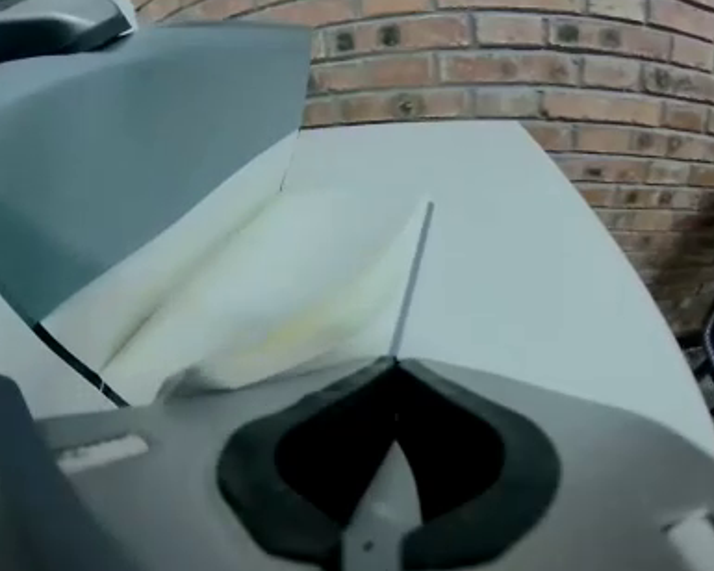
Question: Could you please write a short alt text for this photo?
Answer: A gripper's-eye view of smooth, pale sheet-like material in front of a brick-patterned background.

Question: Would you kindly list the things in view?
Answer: I can see a gripper with dark edges, white sheet-like material, a grey-green sheet-like surface, a dark object at the top left and a brick pattern.

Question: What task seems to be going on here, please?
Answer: The gripper seems to be handling or approaching some thin sheet-like material, though the exact goal isn't clear.

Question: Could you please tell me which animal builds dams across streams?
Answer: Beavers build dams across streams using branches and mud.

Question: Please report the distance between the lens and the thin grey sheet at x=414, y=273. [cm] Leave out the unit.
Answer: 16.7

